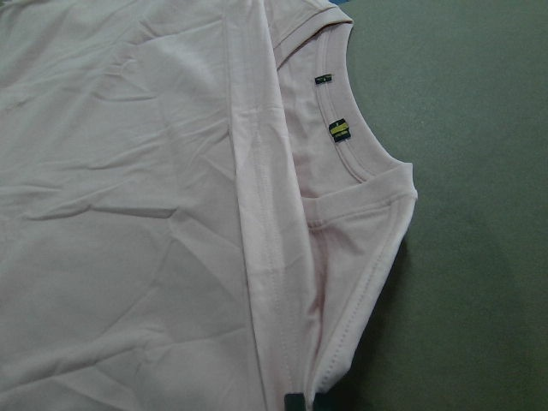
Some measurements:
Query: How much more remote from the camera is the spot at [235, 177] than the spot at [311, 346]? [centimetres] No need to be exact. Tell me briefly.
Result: The spot at [235, 177] sits deeper in the scene than the spot at [311, 346], by 6 cm.
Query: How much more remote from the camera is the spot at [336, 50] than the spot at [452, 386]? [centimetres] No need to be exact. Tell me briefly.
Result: The spot at [336, 50] sits deeper in the scene than the spot at [452, 386], by 11 cm.
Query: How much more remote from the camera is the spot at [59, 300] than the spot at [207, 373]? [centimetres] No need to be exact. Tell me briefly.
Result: The spot at [59, 300] sits deeper in the scene than the spot at [207, 373], by 4 cm.
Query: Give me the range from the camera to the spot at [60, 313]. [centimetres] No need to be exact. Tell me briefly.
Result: The distance from the camera to the spot at [60, 313] is 26 cm.
